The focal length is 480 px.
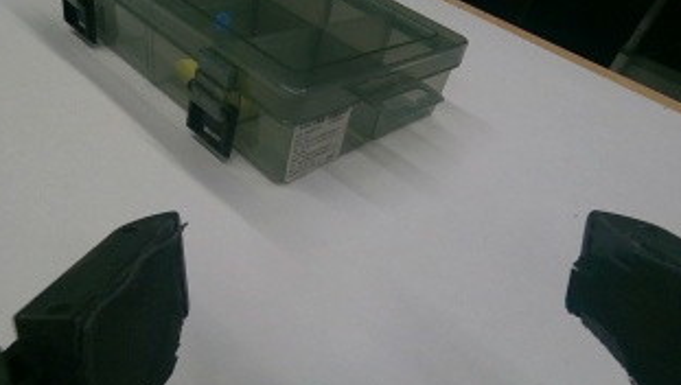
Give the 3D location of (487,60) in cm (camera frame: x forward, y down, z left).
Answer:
(37.6, -10.4, -11.5)

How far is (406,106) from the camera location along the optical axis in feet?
0.707

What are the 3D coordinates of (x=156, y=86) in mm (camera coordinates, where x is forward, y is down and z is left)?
(241, -54, 93)

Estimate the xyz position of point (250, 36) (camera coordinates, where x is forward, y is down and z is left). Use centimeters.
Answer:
(27.0, -8.8, 5.1)

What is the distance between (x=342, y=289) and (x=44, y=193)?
114mm

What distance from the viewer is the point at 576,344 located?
0.173 meters

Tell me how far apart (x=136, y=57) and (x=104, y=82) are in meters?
0.020

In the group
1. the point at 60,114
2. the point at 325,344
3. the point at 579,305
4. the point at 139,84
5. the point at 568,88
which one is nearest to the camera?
the point at 579,305

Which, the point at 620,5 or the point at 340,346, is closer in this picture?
the point at 340,346

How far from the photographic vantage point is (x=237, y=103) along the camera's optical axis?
19.4 cm

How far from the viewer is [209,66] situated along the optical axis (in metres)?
0.191

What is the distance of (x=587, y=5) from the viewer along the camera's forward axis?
5.196 ft

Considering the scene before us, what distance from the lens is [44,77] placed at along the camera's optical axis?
0.228m

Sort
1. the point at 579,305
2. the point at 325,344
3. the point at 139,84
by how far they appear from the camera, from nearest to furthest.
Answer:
the point at 579,305 → the point at 325,344 → the point at 139,84

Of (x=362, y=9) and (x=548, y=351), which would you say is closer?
(x=548, y=351)

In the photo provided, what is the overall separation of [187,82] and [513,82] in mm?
247

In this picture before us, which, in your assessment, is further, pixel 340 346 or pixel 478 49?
pixel 478 49

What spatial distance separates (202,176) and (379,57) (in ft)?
0.308

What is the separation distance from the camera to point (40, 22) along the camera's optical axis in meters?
0.268

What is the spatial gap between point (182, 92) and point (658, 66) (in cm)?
165.6

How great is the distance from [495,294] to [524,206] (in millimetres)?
66

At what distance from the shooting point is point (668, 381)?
0.237ft

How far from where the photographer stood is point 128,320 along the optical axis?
6.7cm
